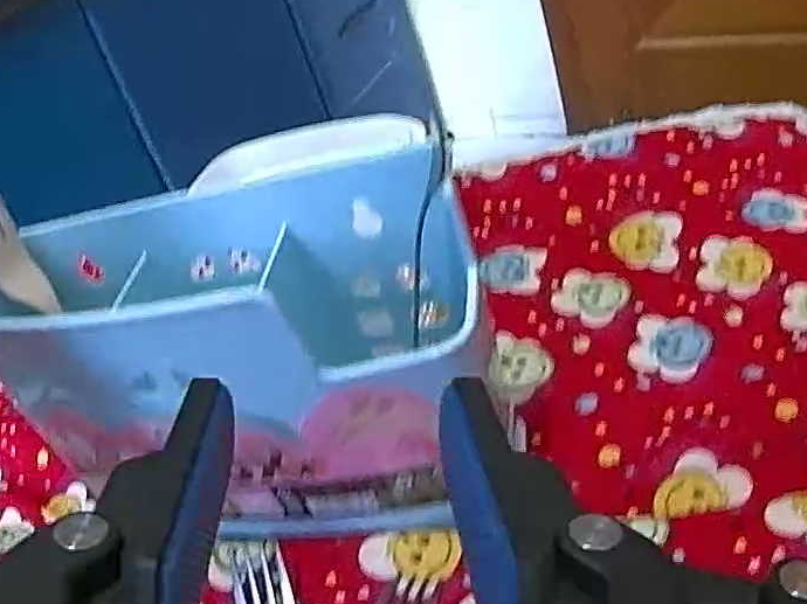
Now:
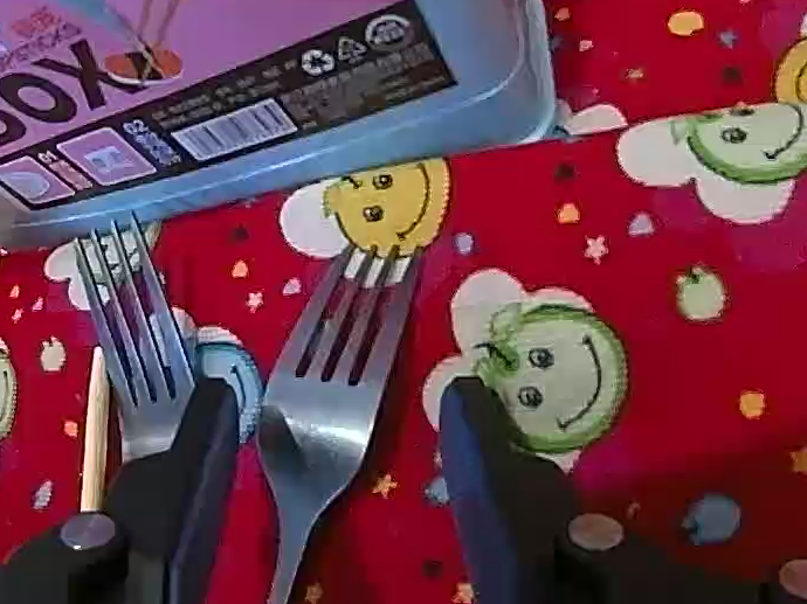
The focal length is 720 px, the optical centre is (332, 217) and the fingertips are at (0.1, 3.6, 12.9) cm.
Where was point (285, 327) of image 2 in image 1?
out of view
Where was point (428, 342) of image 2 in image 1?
out of view
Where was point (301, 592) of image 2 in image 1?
out of view
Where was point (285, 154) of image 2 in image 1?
[368, 518]
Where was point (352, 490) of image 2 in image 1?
out of view
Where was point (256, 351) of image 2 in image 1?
out of view
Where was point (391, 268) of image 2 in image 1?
[424, 589]
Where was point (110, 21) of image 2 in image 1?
[300, 448]
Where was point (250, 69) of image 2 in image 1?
[365, 479]
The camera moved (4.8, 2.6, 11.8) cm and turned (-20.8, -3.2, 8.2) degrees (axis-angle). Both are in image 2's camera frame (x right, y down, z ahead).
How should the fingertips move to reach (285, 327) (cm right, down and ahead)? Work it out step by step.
In image 1: out of view, so can't triangulate
Estimated depth ≈ 14.9 cm
Right of the camera = (x - centre x) * depth / focal length = (285 - 332) * 14.9 / 720 = -1.0 cm
Down from the camera = (y - centre y) * depth / focal length = (327 - 217) * 14.9 / 720 = 2.3 cm
Offset = (right, down, depth) - fingertips = (-1.0, 2.3, 14.9) - (0.1, 3.6, 12.9) = (-1.1, -1.3, 2.0) cm
Between the fingers? no
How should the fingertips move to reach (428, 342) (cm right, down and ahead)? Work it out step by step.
In image 1: out of view, so can't triangulate
Estimated depth ≈ 13.1 cm
Right of the camera = (x - centre x) * depth / focal length = (428 - 332) * 13.1 / 720 = 1.7 cm
Down from the camera = (y - centre y) * depth / focal length = (342 - 217) * 13.1 / 720 = 2.3 cm
Offset = (right, down, depth) - fingertips = (1.7, 2.3, 13.1) - (0.1, 3.6, 12.9) = (1.6, -1.3, 0.2) cm
Between the fingers? maybe
